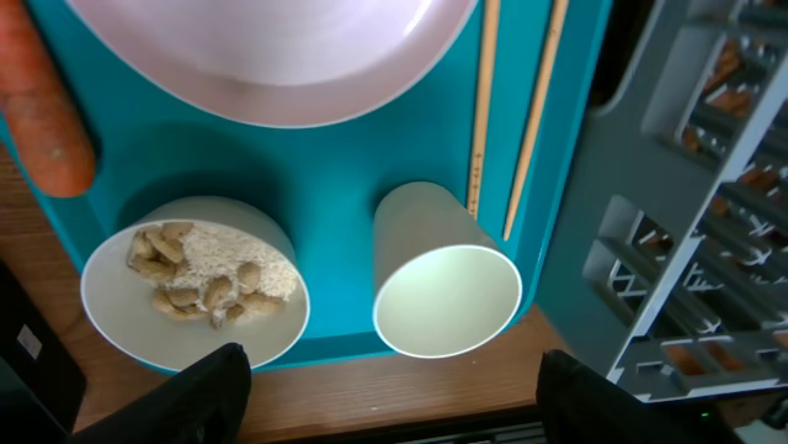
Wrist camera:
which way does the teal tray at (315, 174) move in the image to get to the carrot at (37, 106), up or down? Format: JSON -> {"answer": "up"}
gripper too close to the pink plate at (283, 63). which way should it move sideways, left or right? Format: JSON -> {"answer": "right"}
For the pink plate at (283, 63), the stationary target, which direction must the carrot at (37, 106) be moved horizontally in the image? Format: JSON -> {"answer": "right"}
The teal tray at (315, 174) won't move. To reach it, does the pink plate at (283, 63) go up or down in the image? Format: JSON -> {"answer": "down"}
